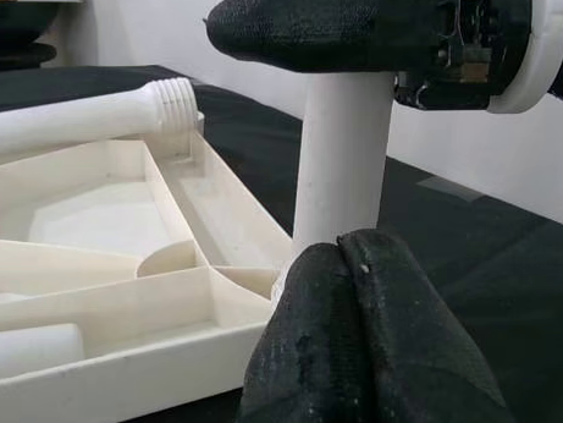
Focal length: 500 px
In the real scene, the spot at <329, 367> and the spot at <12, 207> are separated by 347 mm, point to point.
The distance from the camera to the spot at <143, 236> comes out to 319 mm.
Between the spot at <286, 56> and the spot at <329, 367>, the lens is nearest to the spot at <329, 367>.
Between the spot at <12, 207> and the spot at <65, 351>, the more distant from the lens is the spot at <12, 207>.
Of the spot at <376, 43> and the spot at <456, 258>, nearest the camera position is the spot at <376, 43>.
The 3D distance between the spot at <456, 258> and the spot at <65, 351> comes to 266 mm.
